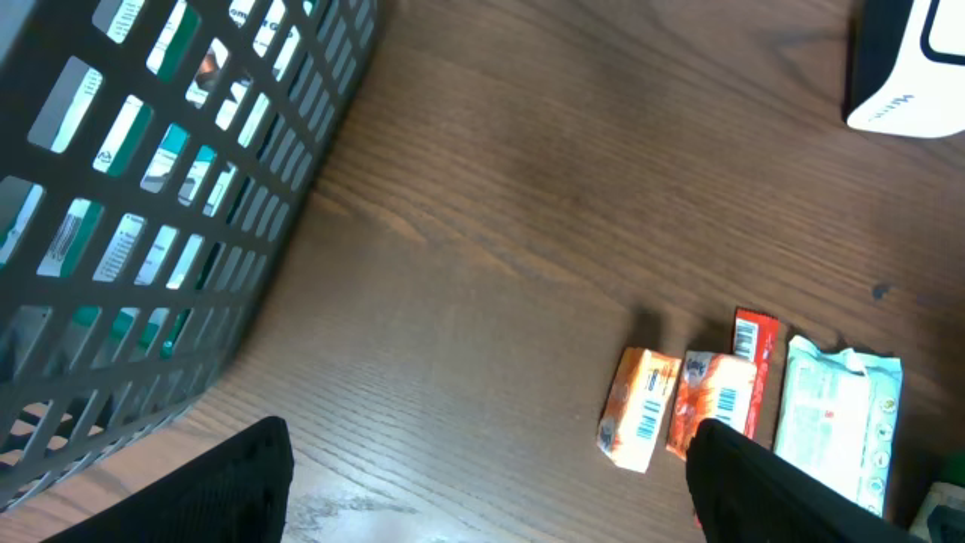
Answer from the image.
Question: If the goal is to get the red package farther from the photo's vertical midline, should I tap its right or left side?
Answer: left

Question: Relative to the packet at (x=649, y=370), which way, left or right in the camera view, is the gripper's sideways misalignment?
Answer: left

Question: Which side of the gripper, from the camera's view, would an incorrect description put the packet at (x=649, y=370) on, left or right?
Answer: left

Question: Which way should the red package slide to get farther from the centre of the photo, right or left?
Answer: right

